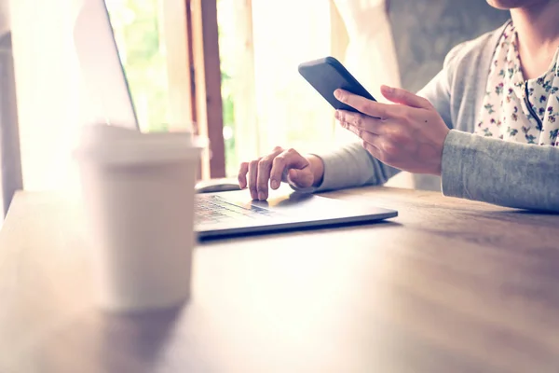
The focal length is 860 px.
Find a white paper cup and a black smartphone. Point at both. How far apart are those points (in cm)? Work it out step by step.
White paper cup: pixel (139, 214), depth ≈ 61.1 cm
Black smartphone: pixel (332, 80), depth ≈ 100.7 cm
Gap in the image plane ≈ 21.7 cm
Depth gap = 100.7 - 61.1 = 39.6 cm
Distance = sqrt(gap in the image plane^2 + depth gap^2) = sqrt(21.7^2 + 39.6^2) = 45.2 cm
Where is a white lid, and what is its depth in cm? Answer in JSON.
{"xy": [135, 145], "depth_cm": 59.9}
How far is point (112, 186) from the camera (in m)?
0.608
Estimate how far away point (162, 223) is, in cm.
61.7
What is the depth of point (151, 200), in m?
0.610
